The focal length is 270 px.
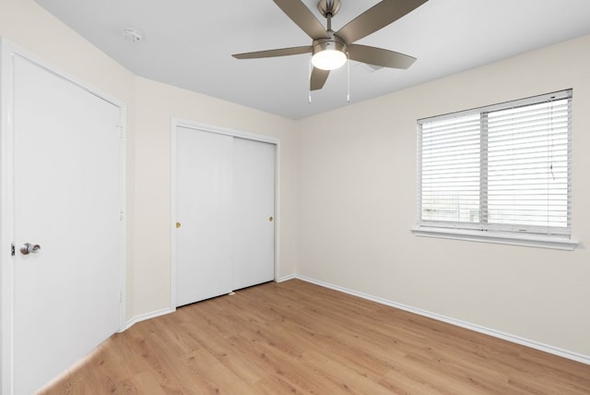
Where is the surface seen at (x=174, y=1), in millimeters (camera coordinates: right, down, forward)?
(-773, -1258, 1732)

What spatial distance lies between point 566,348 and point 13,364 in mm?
3962

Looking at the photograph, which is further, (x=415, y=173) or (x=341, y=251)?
(x=341, y=251)

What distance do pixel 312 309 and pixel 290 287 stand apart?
2.75 feet

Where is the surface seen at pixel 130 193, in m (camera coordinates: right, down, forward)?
(-1.66, -0.04, 2.73)

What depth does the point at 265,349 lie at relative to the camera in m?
2.34

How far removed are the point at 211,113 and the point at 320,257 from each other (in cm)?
255

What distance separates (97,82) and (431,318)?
13.0 ft

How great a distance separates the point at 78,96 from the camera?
2102mm

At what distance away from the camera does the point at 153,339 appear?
249 centimetres

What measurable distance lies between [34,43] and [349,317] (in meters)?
3.49

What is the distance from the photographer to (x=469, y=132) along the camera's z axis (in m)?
2.79

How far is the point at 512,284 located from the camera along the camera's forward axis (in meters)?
2.45

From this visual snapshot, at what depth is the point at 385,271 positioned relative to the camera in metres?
3.34

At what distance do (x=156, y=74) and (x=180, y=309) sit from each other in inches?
102

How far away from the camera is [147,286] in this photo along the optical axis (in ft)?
9.49

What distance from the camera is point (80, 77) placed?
212 cm

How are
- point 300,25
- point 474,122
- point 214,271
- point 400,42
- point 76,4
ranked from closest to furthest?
point 300,25 → point 76,4 → point 400,42 → point 474,122 → point 214,271

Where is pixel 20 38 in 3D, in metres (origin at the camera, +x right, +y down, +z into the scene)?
(-1.69, -0.98, 1.66)

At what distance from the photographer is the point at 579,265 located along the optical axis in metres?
2.15

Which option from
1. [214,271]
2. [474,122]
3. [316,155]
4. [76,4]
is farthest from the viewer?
[316,155]

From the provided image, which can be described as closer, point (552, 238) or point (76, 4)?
point (76, 4)

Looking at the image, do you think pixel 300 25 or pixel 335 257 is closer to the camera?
pixel 300 25
